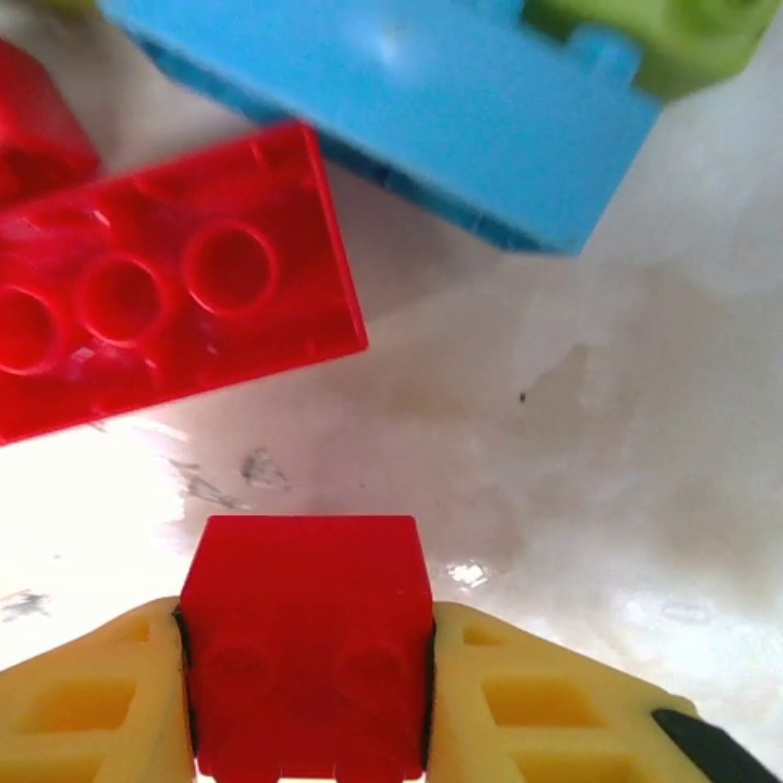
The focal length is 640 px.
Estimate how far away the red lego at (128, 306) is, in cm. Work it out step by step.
Physical size ≈ 3.1 cm
Endpoints: (94, 184), (156, 402)
Size in pixels = sqrt((156 - 94)^2 + (402 - 184)^2) = 227 px
Distance from the camera = focal length * physical size / size in pixels = 640 * 3.1 / 227 = 8.7 cm
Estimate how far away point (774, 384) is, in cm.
11.1
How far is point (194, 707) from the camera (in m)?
0.072
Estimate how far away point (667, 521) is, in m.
0.118
